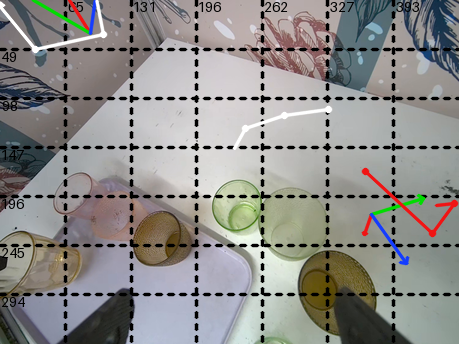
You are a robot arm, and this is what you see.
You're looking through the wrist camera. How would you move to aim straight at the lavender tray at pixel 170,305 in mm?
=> left 100 mm, down 229 mm
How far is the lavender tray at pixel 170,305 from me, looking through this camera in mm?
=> around 330 mm
